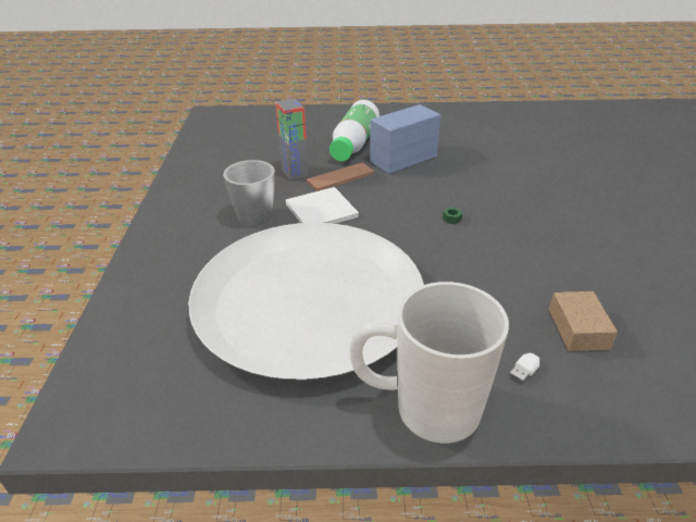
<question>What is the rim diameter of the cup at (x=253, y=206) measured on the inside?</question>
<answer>5.0 cm.</answer>
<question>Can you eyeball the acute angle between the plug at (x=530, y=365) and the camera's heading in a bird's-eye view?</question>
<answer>43 degrees.</answer>
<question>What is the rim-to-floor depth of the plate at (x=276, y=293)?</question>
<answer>1.6 cm.</answer>
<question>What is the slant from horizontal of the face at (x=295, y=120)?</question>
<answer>90 degrees.</answer>
